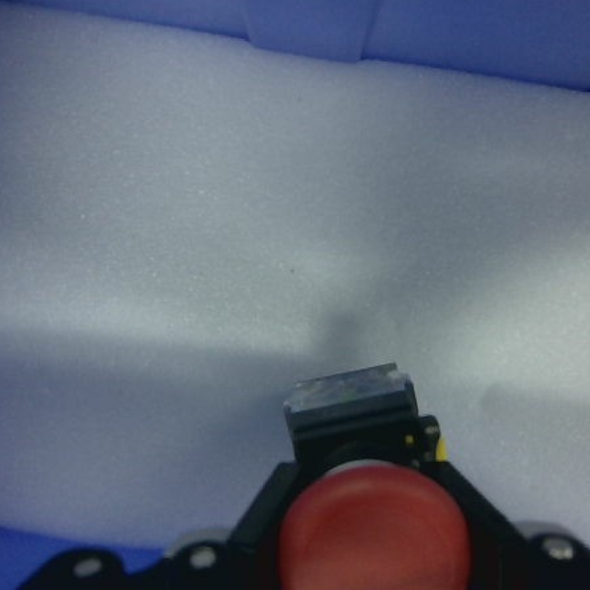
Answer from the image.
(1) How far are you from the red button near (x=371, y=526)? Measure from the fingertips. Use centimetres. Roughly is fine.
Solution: about 4 centimetres
